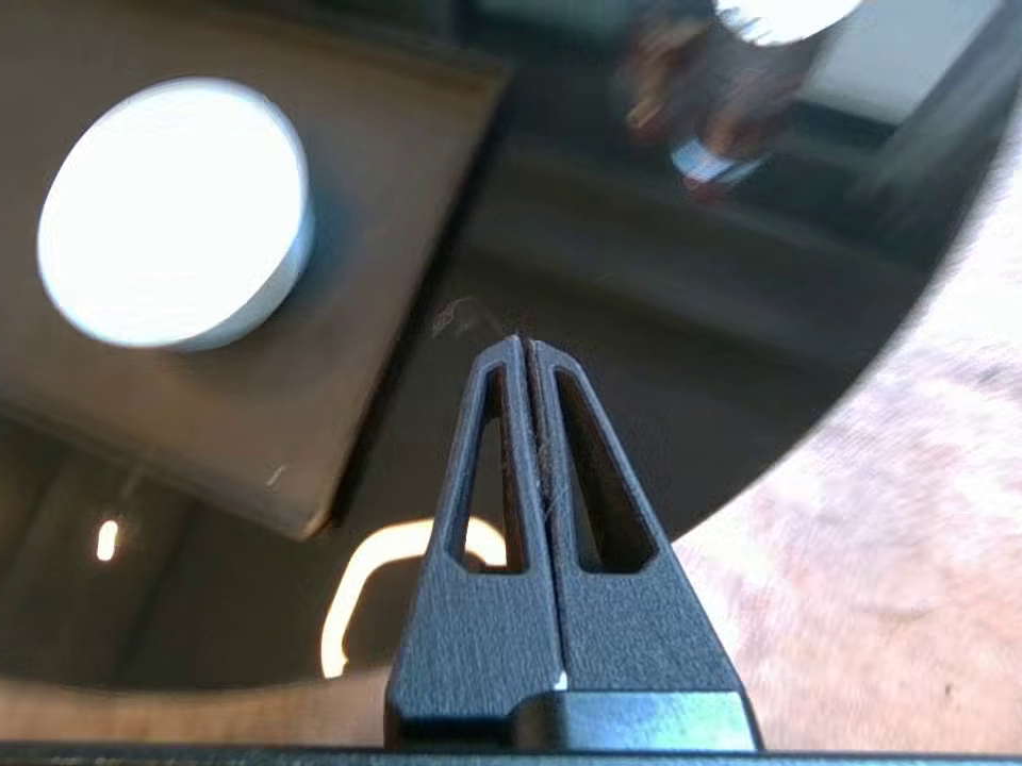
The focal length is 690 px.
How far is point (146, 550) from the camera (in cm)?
32.4
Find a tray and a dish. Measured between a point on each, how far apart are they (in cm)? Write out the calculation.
Tray: pixel (384, 212), depth ~ 35.0 cm
Dish: pixel (176, 212), depth ~ 34.5 cm
Difference in the image plane ~ 10.5 cm
Depth difference = 35.0 - 34.5 = 0.5 cm
Straight-line distance = sqrt(difference in the image plane**2 + depth difference**2) = sqrt(10.5**2 + 0.5**2) = 10.5 cm
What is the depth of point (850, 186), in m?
0.324
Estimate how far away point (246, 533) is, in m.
0.320
